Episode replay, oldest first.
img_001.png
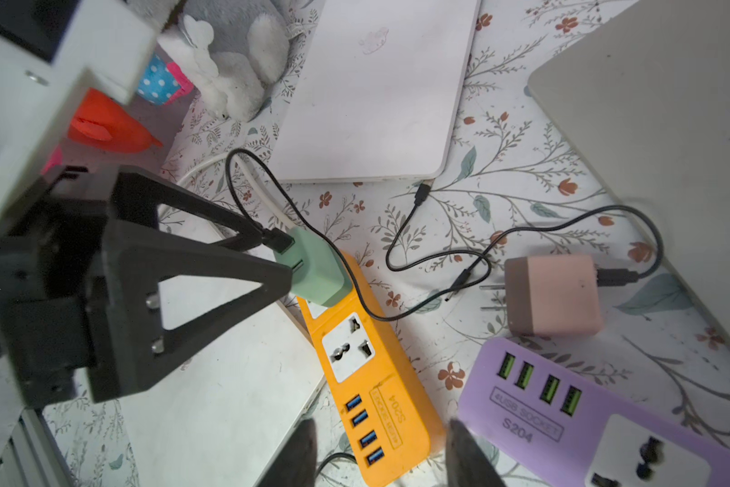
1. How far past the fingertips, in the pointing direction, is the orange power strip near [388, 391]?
The orange power strip near [388, 391] is 74 mm ahead.
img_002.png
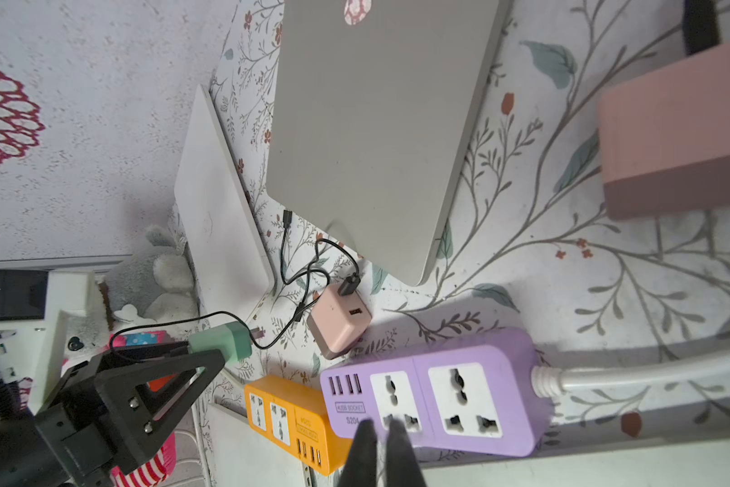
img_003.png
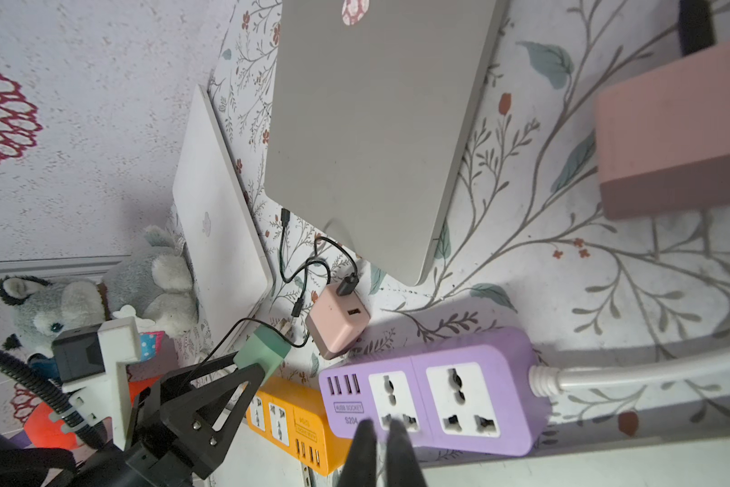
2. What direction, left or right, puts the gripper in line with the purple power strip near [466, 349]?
Right for the purple power strip near [466, 349].
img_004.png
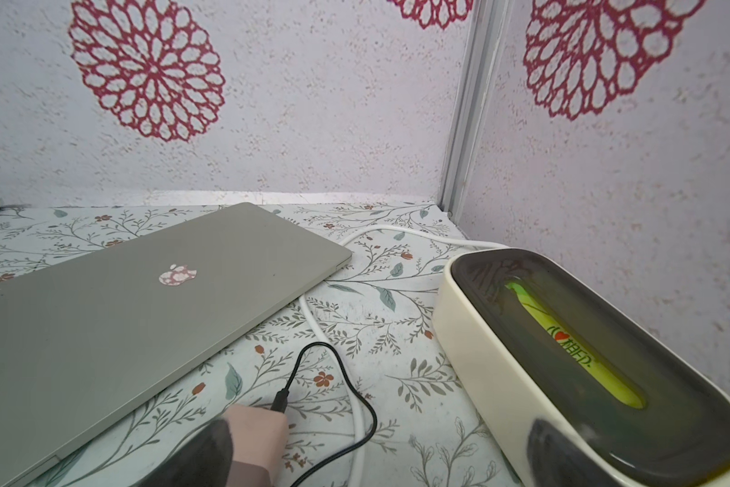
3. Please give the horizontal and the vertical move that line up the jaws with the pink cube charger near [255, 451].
That's 73 mm left and 79 mm down.
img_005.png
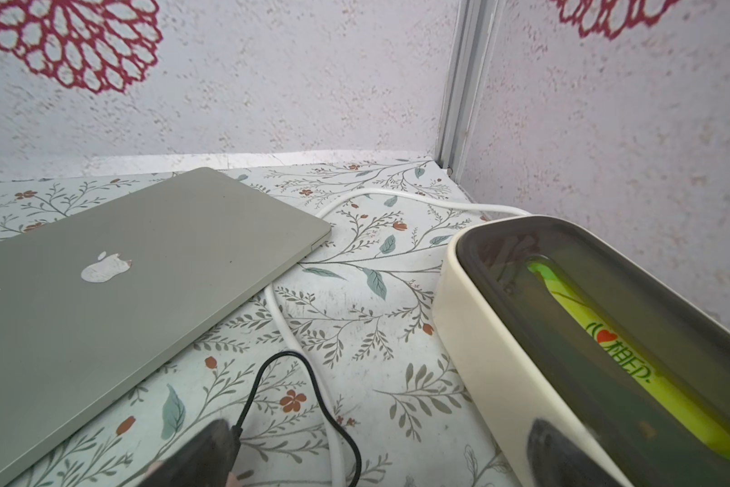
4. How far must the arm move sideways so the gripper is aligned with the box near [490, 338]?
Approximately 56 mm right.
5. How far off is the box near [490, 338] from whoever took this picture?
158 mm from the camera.
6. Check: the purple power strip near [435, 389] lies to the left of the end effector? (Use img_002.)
no
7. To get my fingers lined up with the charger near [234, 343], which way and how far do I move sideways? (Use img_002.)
134 mm left to line up with the charger near [234, 343].
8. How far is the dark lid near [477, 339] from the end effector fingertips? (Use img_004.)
roughly 140 mm
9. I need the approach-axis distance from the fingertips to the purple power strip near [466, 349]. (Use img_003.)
Close to 57 mm.
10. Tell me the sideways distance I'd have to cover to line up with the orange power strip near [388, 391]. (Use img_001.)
Around 3 mm right.
